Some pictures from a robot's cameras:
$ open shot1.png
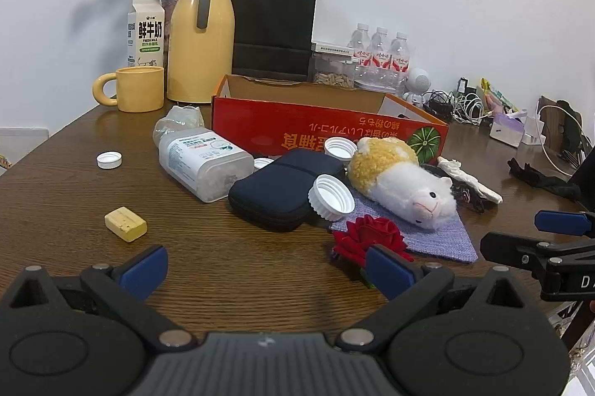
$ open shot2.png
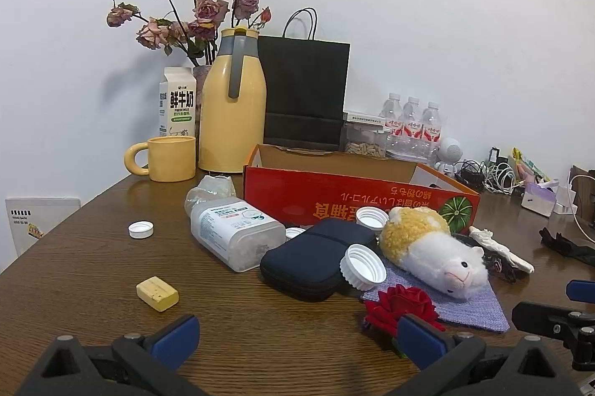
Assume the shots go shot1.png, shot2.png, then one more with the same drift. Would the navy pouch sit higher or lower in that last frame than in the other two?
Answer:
Lower.
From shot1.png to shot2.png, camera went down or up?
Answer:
Up.
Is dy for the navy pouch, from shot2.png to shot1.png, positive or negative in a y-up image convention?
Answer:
Positive.
